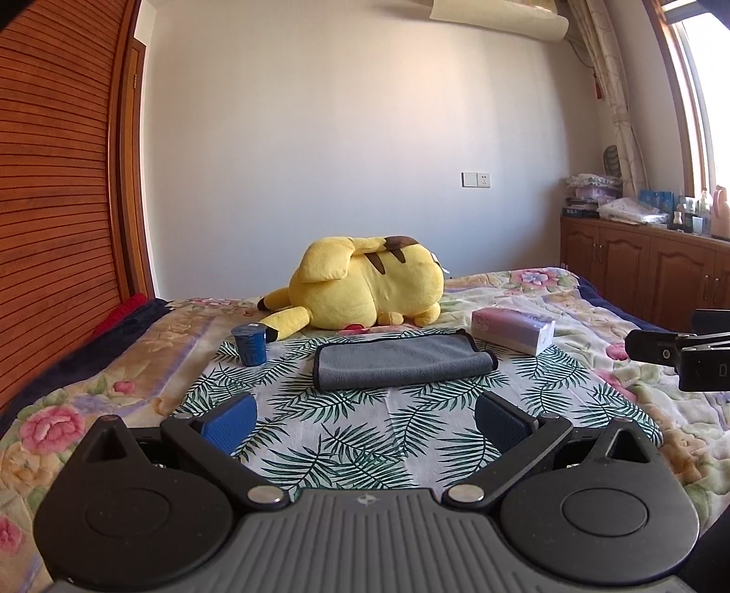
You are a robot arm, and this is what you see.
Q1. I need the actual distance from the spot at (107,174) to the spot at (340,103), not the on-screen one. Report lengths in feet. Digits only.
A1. 4.1

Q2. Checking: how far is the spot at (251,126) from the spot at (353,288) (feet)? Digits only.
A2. 4.4

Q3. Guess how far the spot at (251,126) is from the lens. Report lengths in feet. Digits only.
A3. 5.0

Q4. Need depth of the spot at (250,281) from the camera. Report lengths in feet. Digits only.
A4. 5.9

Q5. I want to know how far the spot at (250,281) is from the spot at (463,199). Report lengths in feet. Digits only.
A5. 4.1

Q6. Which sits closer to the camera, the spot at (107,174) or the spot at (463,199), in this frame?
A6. spot at (107,174)

